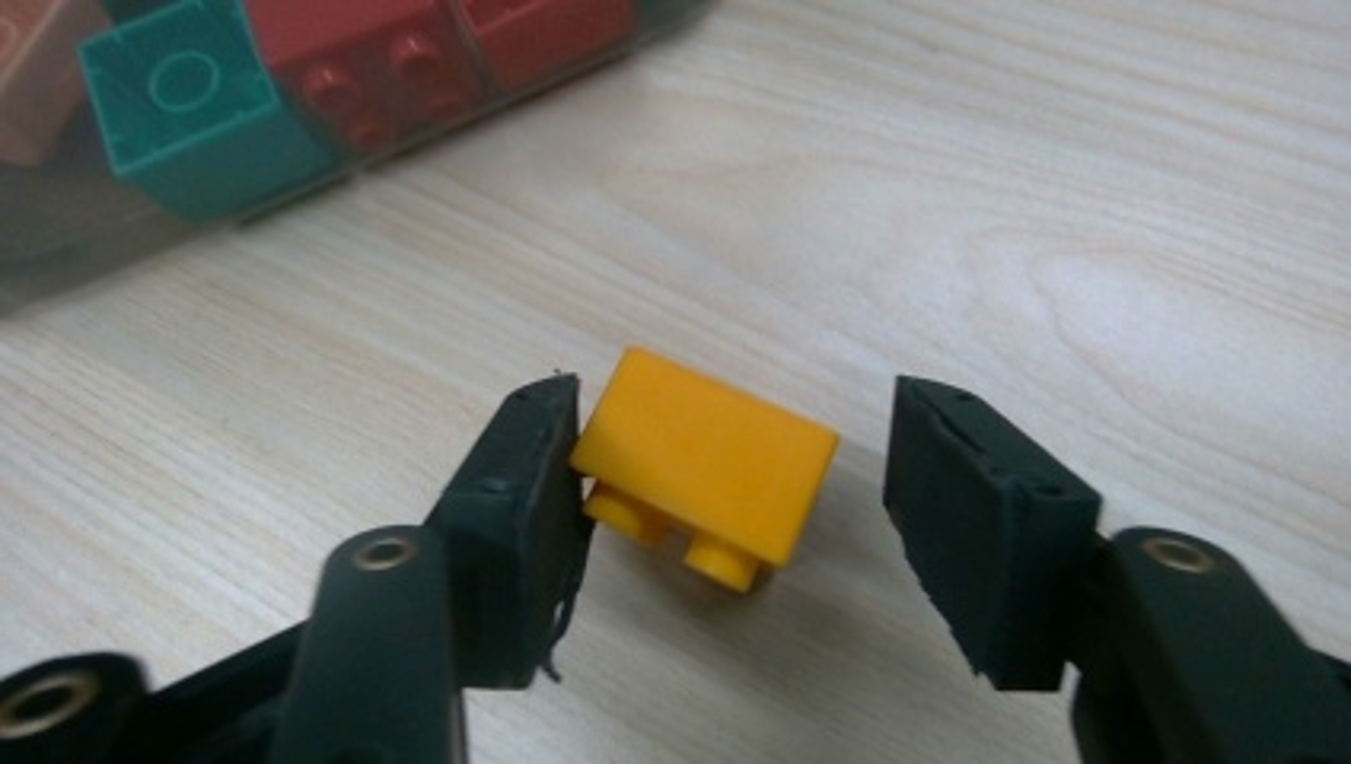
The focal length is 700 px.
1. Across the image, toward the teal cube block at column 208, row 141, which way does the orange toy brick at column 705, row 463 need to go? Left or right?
left
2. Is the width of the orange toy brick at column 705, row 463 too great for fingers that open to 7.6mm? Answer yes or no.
yes
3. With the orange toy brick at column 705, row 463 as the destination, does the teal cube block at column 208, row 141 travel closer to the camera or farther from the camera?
closer
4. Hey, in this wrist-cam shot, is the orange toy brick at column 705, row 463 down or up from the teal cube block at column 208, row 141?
down
